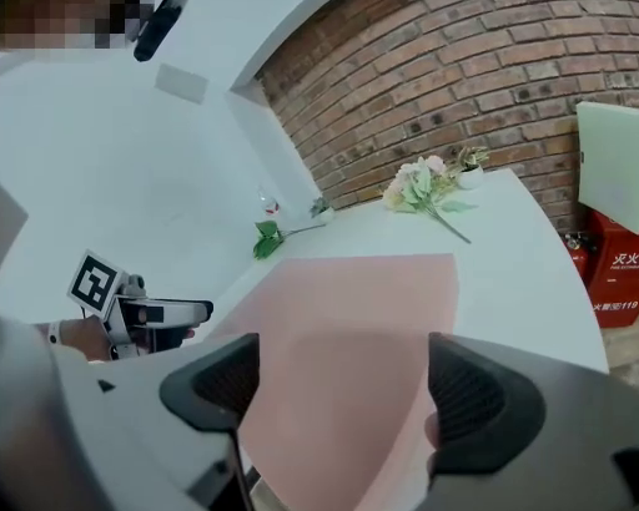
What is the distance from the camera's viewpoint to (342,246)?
439mm

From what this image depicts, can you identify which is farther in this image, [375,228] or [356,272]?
[375,228]

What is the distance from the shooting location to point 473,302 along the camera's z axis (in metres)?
0.168

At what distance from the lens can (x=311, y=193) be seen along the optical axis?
0.870 m

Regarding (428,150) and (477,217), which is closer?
(477,217)

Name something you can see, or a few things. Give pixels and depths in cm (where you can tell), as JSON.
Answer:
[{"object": "pale green board", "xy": [619, 166]}, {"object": "folder", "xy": [358, 303], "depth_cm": 19.0}]

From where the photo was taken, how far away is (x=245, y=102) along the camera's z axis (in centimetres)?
65.0

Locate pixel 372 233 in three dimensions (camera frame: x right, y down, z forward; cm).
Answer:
(11.9, -4.9, 40.8)

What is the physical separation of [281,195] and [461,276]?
704mm

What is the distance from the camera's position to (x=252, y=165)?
0.712 metres

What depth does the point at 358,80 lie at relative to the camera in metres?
0.487

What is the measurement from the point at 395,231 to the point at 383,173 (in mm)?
425

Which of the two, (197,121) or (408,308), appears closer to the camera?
(408,308)

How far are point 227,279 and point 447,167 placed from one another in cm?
78.4

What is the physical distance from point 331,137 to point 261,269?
0.583 meters

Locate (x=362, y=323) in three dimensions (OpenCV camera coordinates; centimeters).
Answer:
(3.4, 5.5, 14.4)

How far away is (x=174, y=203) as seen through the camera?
59.0 cm

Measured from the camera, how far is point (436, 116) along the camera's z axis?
0.444 meters
